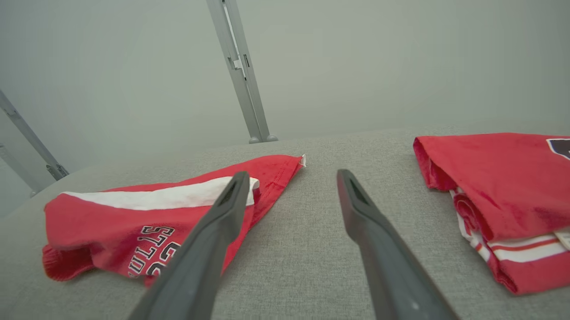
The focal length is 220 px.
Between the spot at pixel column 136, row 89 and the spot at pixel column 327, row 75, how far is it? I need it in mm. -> 642
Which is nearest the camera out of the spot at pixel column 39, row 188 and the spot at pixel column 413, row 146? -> spot at pixel column 413, row 146
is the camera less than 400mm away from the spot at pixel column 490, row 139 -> Yep
